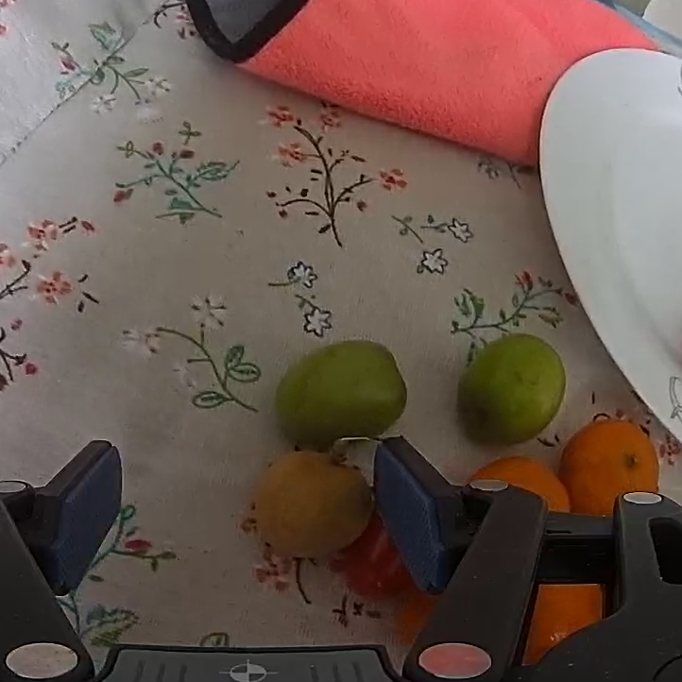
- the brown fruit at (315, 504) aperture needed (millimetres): 28
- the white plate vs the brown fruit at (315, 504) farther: white plate
